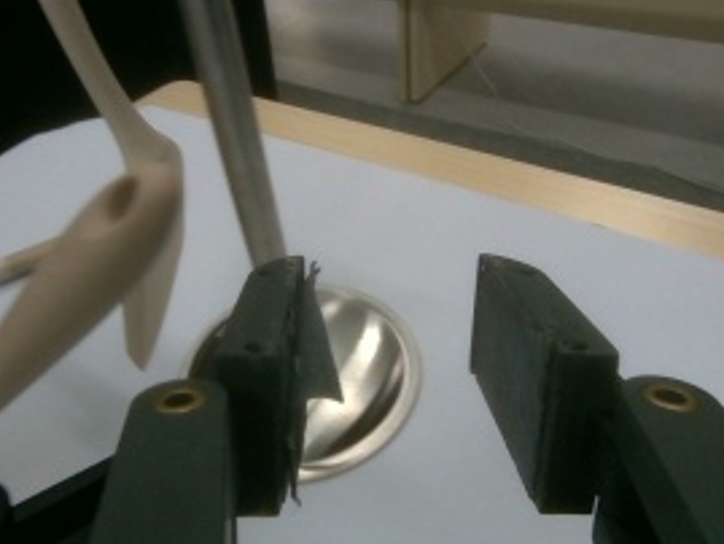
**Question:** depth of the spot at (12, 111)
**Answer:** About 1058 mm.

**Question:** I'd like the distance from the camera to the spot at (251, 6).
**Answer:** About 1444 mm.

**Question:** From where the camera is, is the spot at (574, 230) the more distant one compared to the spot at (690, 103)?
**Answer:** No.

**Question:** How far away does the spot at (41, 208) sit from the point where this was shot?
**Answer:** About 502 mm.

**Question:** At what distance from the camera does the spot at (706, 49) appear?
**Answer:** About 2021 mm.

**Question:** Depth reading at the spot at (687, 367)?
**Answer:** About 342 mm.

